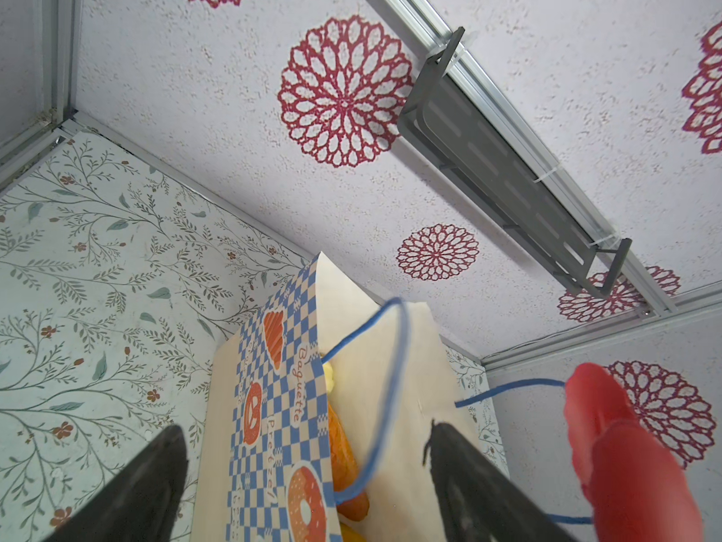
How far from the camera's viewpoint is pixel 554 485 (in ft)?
2.631

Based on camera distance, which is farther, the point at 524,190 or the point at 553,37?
the point at 524,190

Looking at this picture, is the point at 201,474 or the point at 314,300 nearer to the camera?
the point at 314,300

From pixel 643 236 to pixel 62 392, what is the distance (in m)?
0.927

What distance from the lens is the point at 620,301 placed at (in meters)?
0.797

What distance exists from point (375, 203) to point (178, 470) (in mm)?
555

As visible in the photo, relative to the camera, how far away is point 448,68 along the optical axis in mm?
388

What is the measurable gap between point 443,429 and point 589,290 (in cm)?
58.3

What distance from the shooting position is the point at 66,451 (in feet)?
0.880

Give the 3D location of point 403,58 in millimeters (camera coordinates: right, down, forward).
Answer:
(54, -272, 426)

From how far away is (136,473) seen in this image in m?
0.064

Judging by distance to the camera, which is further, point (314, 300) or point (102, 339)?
point (102, 339)

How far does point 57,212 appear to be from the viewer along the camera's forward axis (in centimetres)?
34.9

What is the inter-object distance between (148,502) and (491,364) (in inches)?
42.39

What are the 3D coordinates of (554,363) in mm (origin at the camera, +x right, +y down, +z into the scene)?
(511, 235, 919)

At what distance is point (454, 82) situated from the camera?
1.381 ft

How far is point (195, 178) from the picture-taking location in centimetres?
54.6
